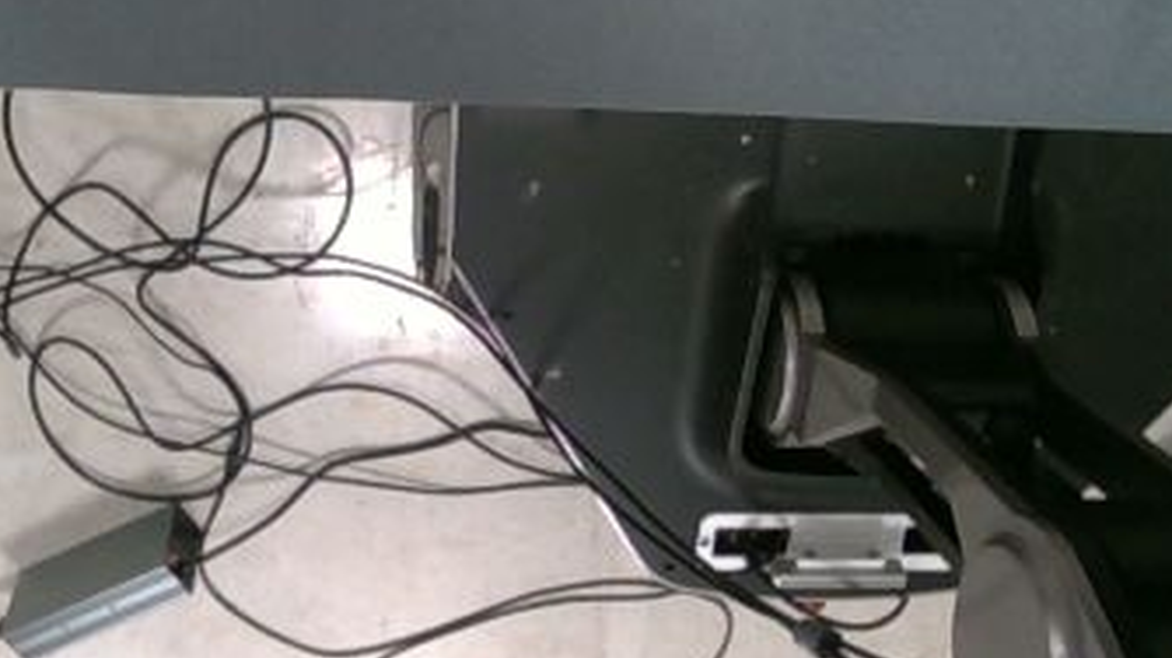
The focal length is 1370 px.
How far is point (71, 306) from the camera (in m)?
1.283
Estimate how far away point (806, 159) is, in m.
0.907
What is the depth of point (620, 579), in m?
1.539
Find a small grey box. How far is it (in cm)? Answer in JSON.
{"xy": [127, 572], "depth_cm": 138.0}
